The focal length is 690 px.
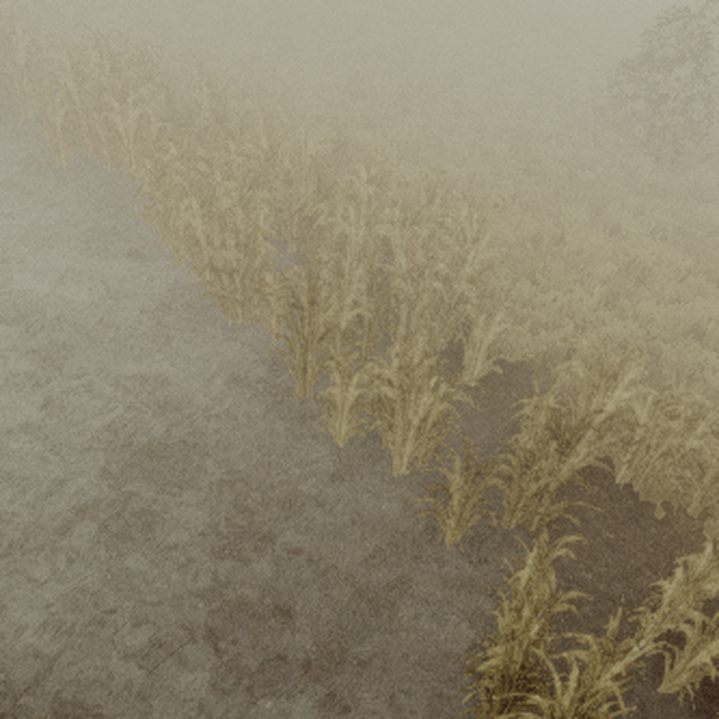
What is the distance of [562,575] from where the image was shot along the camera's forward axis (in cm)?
693

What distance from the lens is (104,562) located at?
6.69m

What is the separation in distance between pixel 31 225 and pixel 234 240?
4.12 meters

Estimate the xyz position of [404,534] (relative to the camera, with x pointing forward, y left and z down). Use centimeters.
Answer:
(721, -51, 189)

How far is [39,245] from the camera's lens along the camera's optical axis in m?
10.9

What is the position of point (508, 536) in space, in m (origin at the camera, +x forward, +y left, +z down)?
(7.29, -1.65, 1.96)

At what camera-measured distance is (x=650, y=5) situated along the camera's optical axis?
28.8m

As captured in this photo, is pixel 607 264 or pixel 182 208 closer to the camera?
pixel 182 208

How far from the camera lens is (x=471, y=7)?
2403 cm

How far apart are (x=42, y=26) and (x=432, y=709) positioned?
17599 mm

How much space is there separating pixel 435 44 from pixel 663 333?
46.5 feet

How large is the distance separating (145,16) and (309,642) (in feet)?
55.7

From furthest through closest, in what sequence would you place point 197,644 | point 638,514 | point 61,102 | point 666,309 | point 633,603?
point 61,102, point 666,309, point 638,514, point 633,603, point 197,644

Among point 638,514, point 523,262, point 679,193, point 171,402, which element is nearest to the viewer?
point 638,514

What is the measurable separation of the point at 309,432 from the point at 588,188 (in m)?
8.21

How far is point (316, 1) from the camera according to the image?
22.3m

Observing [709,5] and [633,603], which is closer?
[633,603]

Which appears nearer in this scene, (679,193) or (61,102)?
(61,102)

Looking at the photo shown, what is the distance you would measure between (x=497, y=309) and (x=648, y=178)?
767cm

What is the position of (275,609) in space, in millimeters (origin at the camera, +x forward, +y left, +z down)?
(6406, 772, 2385)

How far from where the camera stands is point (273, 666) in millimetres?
5967

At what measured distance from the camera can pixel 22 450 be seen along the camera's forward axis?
7715 millimetres

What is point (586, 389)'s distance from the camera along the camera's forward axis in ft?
24.3
